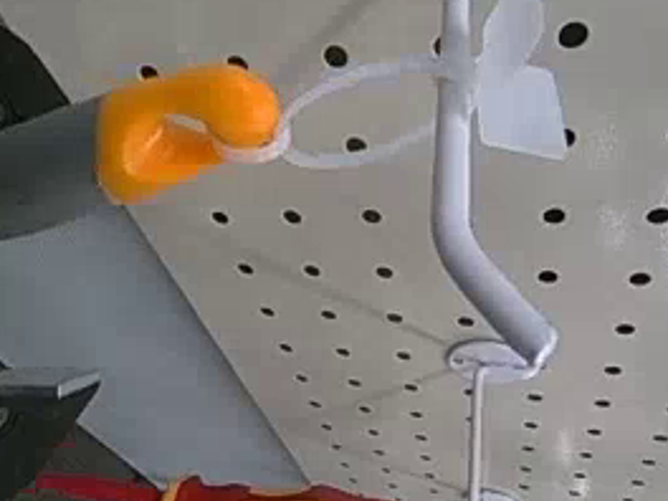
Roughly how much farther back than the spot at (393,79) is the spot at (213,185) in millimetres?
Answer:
45 millimeters
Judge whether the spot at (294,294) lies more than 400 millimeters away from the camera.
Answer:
No
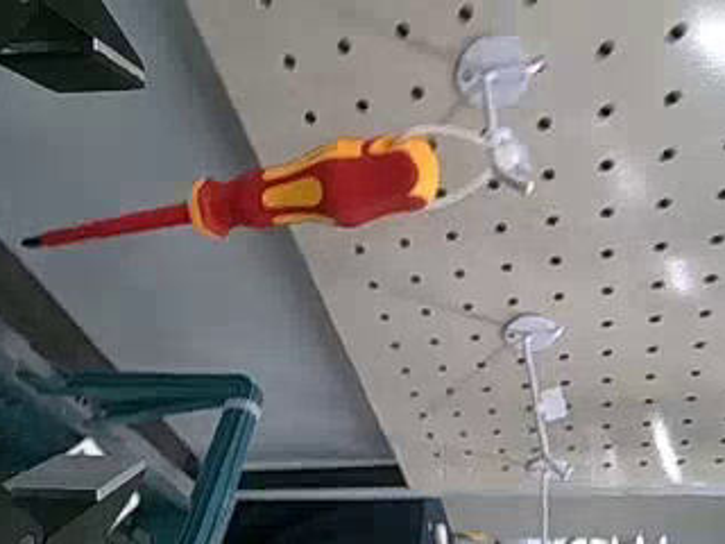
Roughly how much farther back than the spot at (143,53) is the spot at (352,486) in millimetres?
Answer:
231 millimeters
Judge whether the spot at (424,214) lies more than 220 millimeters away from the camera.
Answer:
Yes
